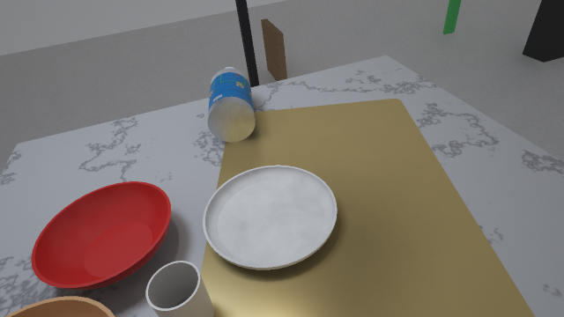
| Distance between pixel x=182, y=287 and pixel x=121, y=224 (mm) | 134 millimetres |
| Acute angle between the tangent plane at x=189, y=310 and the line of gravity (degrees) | 1° |
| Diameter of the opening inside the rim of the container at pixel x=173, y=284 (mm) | 38 millimetres |
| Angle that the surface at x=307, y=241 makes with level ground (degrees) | 1° |
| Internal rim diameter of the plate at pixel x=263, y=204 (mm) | 136 millimetres |
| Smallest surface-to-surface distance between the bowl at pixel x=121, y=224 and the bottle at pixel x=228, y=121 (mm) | 122 millimetres |
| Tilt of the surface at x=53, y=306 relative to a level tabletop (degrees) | 78° |
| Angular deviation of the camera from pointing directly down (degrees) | 51° |
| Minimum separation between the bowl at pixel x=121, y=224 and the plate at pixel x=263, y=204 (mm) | 32 millimetres |
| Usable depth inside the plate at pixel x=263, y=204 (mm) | 13 millimetres |
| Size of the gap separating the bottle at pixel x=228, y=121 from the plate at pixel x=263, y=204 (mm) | 85 millimetres |
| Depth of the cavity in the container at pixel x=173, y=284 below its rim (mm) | 48 millimetres |
